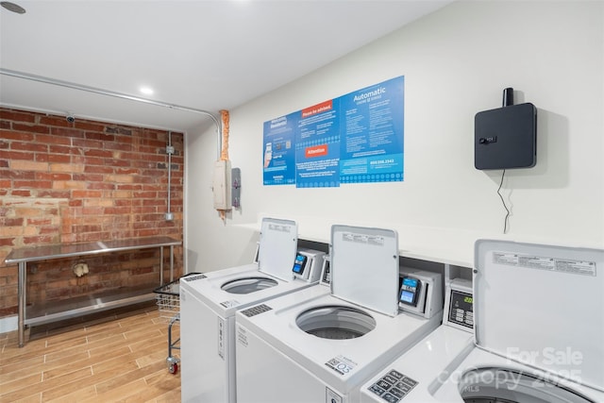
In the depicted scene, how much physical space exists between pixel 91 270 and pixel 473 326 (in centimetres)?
382

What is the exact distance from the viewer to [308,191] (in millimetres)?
2068

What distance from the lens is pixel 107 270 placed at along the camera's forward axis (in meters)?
3.37

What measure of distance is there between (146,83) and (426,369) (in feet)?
8.54

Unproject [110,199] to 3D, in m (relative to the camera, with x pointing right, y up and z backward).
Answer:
(-2.28, 0.02, -3.35)

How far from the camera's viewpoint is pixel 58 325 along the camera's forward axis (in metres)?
2.97

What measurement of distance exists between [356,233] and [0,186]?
350 centimetres

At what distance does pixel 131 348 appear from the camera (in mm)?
2512

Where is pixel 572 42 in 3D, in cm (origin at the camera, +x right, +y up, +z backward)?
(98, 58, -102)

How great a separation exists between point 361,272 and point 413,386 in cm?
62

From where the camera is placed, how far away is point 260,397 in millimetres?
1101

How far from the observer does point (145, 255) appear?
362 cm

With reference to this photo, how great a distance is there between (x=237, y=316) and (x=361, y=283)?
2.00 feet

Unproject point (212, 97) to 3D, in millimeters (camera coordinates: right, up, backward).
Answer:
(-822, 957, -2586)

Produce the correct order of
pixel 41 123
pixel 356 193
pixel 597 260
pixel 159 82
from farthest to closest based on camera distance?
pixel 41 123 > pixel 159 82 > pixel 356 193 > pixel 597 260

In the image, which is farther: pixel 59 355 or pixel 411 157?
pixel 59 355

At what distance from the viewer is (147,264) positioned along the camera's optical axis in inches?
143

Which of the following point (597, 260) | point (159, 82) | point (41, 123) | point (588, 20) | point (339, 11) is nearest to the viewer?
point (597, 260)

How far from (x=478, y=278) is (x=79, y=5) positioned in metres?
2.13

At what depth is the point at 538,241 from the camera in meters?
1.06

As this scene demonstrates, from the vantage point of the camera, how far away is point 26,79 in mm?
2125

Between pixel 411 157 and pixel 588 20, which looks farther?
pixel 411 157

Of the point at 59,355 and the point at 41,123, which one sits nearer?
the point at 59,355
